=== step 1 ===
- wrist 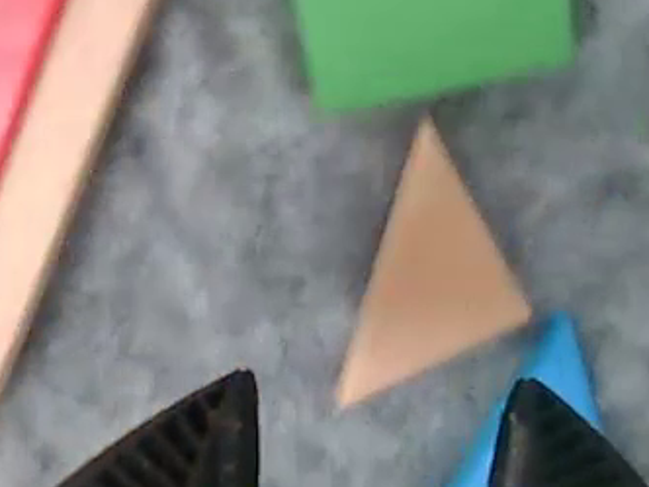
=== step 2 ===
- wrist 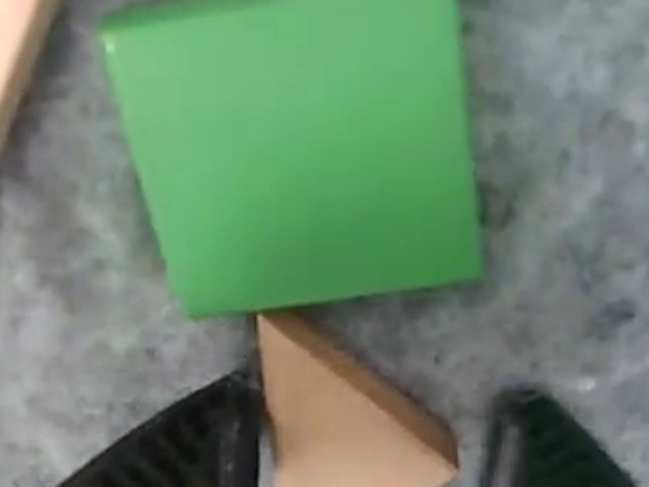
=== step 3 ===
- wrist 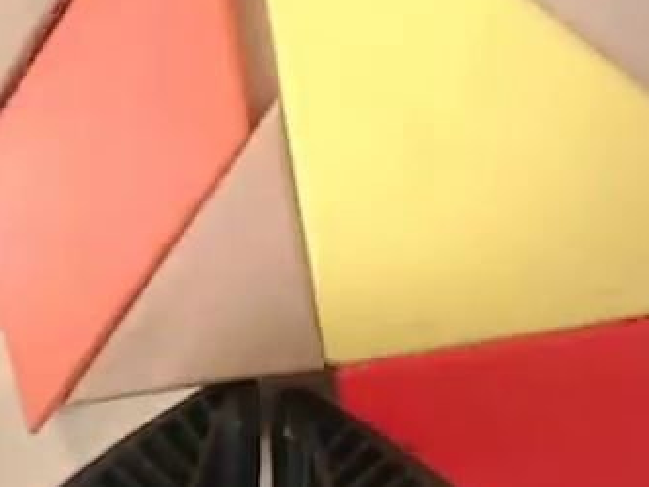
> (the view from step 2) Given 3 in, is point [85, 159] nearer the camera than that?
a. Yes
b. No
b
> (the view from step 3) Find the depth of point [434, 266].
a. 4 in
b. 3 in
a
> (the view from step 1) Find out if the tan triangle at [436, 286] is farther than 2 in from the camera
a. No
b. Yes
b
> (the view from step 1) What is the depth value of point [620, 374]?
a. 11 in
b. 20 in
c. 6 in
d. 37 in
c
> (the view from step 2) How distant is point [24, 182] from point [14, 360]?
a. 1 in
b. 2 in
a
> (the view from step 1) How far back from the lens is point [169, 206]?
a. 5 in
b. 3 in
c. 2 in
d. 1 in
a
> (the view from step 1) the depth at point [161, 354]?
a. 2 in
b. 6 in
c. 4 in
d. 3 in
b
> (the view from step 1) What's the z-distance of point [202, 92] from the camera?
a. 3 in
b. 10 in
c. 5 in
c
